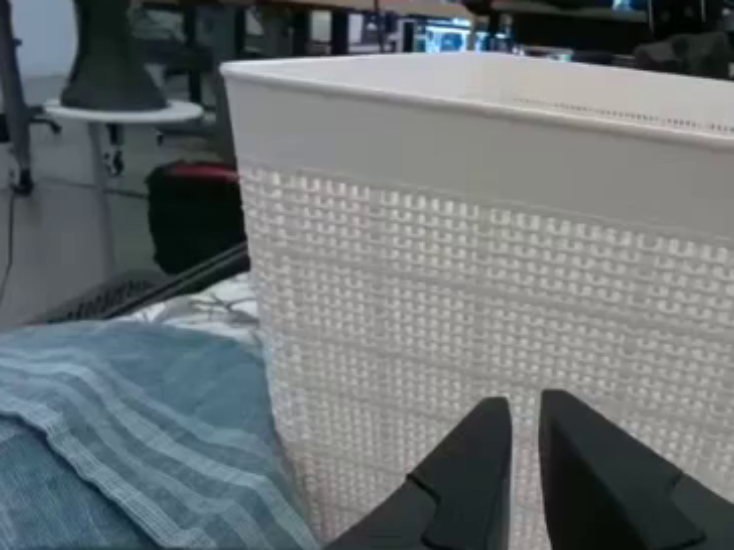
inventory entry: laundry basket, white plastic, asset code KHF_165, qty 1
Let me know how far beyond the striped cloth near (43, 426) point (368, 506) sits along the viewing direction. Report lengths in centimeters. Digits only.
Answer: 3.9
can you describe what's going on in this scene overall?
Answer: A gripper with two dark fingers is in front of a big white plastic basket, with blue fabric lying to the left of it. Behind them is an indoor room with a pale floor, a small round white-topped stand, and some tables or desks further back.
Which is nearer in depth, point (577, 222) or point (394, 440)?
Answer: point (577, 222)
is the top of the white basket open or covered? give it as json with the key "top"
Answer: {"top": "open"}
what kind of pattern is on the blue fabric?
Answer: It has lighter, whitish-blue stripes running across it.
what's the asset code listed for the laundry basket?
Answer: KHF_165
